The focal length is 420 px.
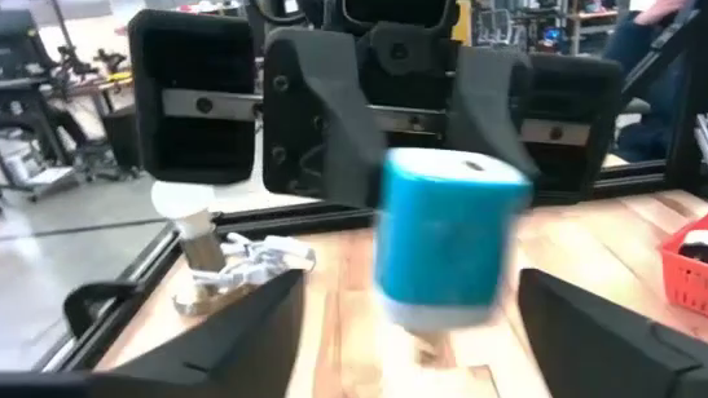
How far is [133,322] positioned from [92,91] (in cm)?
419.1

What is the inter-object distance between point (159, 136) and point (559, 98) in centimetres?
15.4

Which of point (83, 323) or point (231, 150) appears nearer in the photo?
point (231, 150)

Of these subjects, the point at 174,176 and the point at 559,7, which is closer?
the point at 174,176

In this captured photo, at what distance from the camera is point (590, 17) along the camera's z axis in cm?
379.2

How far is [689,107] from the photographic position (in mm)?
530

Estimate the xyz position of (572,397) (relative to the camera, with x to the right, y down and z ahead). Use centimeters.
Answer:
(4.3, 3.9, 7.9)

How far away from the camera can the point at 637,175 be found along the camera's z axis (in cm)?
60.5

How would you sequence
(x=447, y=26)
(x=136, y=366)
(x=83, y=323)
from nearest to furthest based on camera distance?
1. (x=136, y=366)
2. (x=447, y=26)
3. (x=83, y=323)

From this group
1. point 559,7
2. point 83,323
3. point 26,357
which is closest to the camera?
point 83,323

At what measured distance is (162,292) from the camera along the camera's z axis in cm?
50.4

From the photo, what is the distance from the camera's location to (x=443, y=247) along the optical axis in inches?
3.23

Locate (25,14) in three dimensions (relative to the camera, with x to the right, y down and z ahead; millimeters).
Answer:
(-2566, -1441, 3440)

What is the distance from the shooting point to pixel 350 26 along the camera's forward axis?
0.167 metres

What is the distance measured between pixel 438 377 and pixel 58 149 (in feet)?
14.201

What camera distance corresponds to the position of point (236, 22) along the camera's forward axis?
0.152 metres

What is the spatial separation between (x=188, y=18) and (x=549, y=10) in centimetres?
464.5

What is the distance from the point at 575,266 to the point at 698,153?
284 millimetres

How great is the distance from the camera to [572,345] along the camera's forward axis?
79mm

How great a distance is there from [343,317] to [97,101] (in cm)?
428.6

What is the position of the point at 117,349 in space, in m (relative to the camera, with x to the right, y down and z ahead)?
(-0.234, 0.149, 0.421)

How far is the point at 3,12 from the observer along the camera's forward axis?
3.346m

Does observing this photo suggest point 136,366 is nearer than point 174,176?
Yes
